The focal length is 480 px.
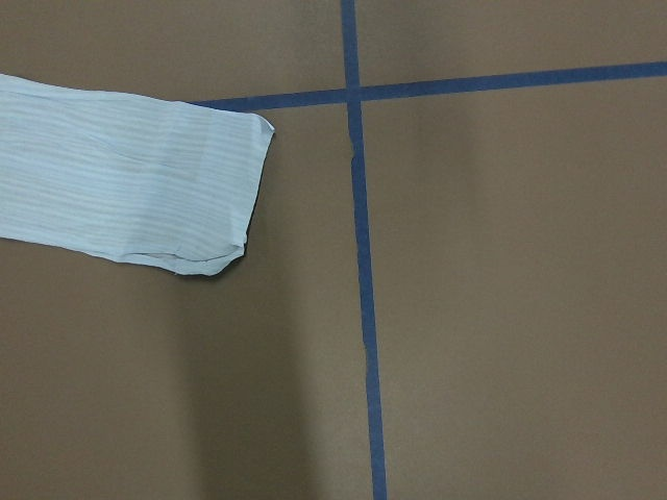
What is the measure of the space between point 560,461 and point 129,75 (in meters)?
0.423

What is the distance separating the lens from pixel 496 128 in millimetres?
344

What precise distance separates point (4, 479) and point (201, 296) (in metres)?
0.210

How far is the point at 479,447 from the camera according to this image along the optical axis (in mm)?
351

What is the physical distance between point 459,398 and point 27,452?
0.328m

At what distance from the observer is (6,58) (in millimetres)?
359

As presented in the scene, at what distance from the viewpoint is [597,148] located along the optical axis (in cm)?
34.1

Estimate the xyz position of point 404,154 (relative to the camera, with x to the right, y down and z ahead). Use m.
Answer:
(0.050, -0.068, 0.347)

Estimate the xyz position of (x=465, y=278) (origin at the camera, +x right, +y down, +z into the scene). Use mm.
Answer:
(94, 22, 348)

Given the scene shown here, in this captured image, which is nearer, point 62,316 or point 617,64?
point 617,64

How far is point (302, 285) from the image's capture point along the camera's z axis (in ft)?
1.161

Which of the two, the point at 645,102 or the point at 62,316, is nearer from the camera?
the point at 645,102

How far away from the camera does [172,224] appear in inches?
13.97

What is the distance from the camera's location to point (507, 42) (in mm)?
341

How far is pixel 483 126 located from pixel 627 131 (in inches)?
3.99

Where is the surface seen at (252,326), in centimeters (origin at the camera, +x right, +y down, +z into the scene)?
(-6.1, 5.8, 35.6)

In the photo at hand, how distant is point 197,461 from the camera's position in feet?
1.182

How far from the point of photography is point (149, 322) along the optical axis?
36.0 cm

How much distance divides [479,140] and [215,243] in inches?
8.02

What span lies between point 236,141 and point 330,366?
17.8cm
